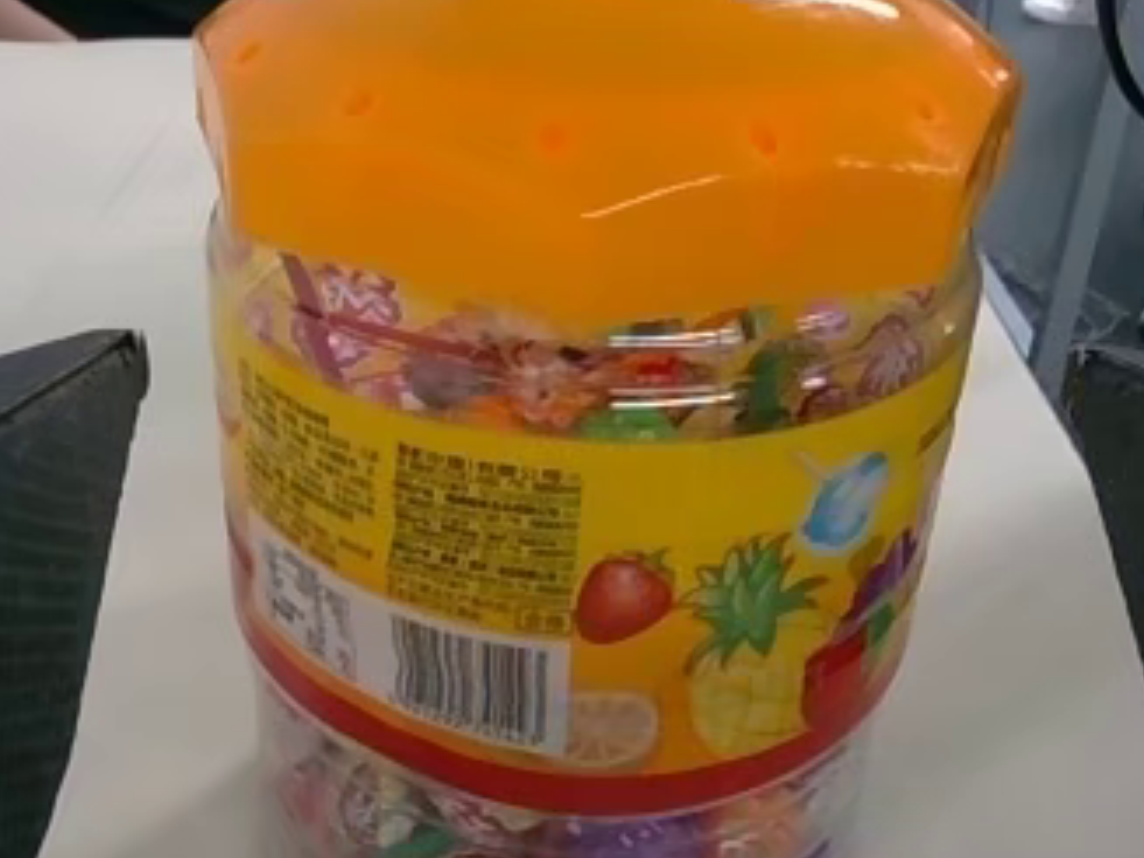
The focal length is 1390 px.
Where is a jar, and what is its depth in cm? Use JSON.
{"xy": [582, 513], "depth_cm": 17.8}
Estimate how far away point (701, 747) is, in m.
0.200
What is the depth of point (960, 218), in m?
0.184
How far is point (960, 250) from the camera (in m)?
0.187
